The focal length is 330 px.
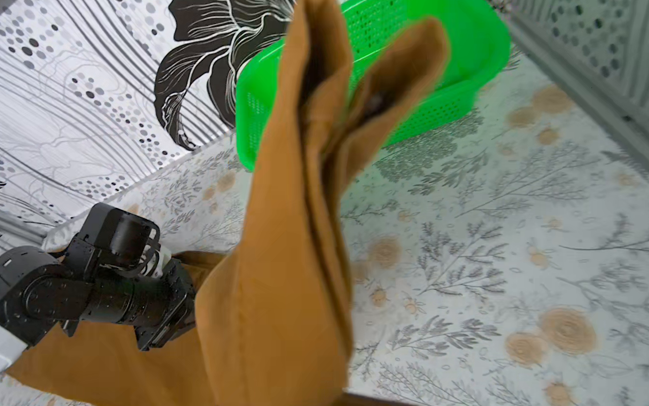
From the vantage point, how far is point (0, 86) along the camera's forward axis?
1.626ft

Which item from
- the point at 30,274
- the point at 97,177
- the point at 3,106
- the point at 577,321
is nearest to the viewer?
the point at 30,274

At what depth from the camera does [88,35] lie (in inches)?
19.03

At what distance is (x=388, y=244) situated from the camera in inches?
18.07

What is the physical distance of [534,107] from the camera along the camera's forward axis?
0.471 meters

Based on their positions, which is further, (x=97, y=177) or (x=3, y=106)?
(x=97, y=177)

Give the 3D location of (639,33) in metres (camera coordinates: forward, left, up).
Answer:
(0.430, -0.347, 0.181)

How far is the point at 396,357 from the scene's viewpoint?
402 mm

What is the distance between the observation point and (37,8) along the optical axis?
0.429 metres

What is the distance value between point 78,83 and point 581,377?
798mm

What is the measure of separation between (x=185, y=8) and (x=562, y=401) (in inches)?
25.98

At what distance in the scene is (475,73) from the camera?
41.5 cm

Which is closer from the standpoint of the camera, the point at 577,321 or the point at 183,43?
the point at 577,321

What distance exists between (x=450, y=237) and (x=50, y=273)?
0.448 metres

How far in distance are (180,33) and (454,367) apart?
23.65 inches

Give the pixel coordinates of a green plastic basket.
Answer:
[462, 39]

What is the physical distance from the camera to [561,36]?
1.781 ft

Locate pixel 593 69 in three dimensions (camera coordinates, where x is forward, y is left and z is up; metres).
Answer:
(0.517, -0.362, 0.174)
